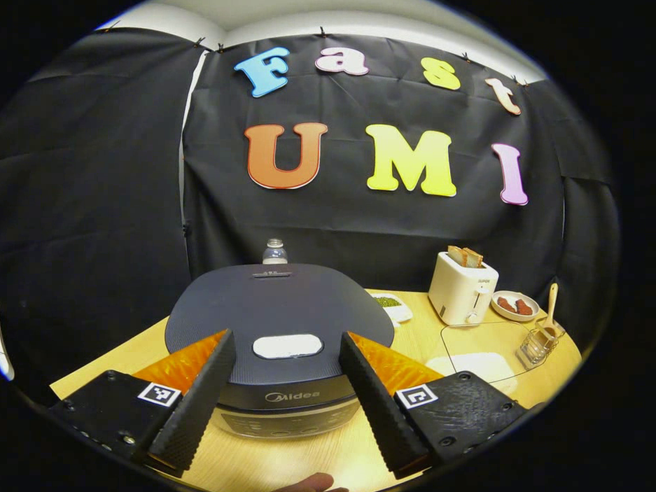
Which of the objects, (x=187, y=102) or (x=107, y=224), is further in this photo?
(x=187, y=102)

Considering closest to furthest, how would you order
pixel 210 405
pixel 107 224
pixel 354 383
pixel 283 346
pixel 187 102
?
pixel 210 405 < pixel 354 383 < pixel 283 346 < pixel 107 224 < pixel 187 102

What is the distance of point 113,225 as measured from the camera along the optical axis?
0.49 meters

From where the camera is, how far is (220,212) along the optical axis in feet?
2.35

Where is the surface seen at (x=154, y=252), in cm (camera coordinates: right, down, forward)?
(-64.9, 2.6, 65.9)

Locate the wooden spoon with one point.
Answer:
(551, 307)

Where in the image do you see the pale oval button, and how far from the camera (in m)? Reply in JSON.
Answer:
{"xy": [288, 346], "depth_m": 0.133}

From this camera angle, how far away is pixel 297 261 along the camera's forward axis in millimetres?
742

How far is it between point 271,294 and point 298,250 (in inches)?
21.37

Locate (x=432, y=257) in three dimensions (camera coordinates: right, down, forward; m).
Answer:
(0.353, 0.044, 0.696)

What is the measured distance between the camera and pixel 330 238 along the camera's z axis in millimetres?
722

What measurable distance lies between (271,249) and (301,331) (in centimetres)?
39.9

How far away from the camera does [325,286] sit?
21.6cm

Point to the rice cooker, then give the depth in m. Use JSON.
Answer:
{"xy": [278, 312], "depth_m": 0.169}

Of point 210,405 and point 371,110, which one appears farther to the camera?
point 371,110

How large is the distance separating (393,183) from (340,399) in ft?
2.26

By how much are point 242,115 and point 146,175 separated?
1.441 ft

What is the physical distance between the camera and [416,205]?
68.2 centimetres

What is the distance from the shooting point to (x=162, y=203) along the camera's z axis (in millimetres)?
669

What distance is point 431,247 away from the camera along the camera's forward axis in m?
0.69

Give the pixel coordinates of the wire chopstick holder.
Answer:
(538, 346)
